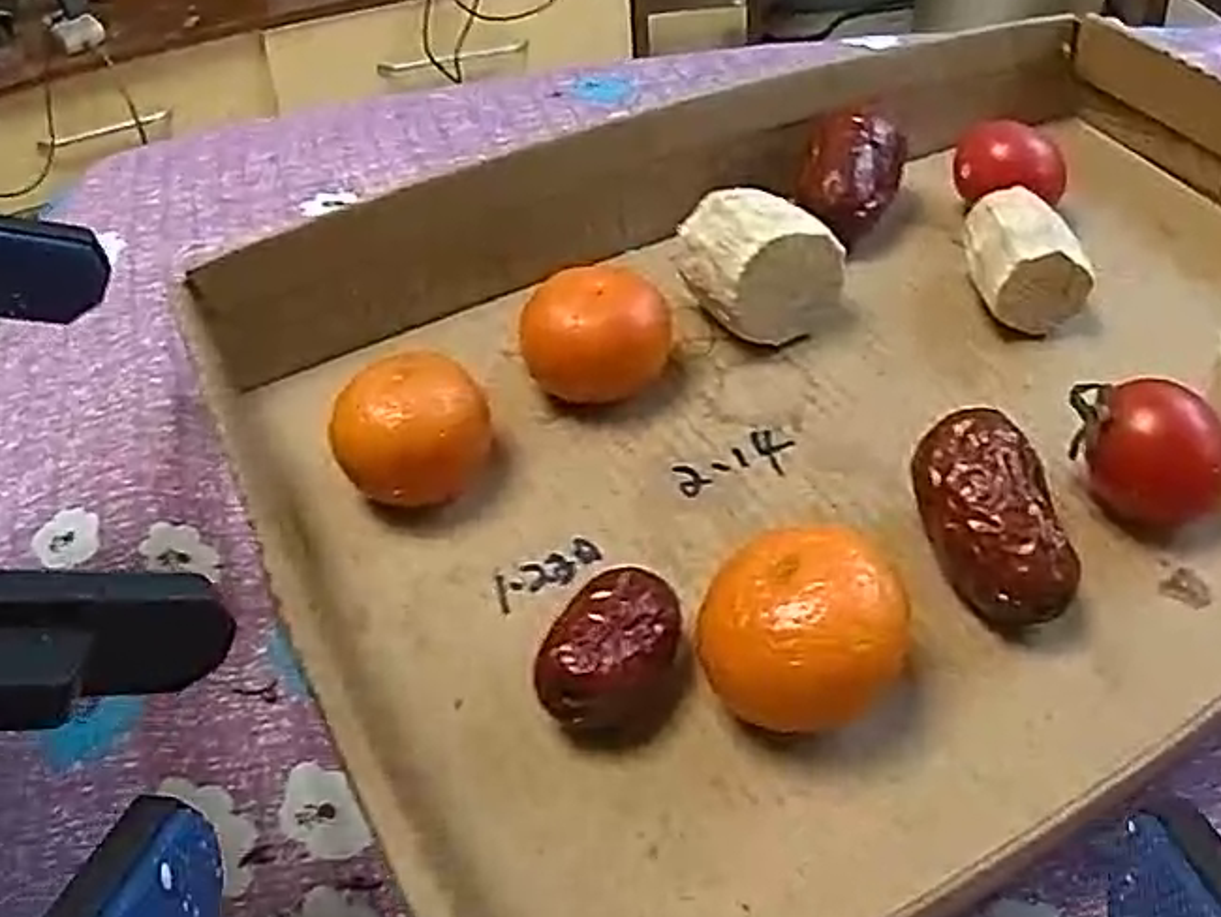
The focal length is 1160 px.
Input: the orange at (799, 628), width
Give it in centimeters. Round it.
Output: 4 centimetres
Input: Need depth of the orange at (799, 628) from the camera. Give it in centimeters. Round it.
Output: 18 centimetres
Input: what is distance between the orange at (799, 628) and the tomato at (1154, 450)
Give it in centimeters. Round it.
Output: 9 centimetres
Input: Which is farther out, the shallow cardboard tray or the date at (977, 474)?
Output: the date
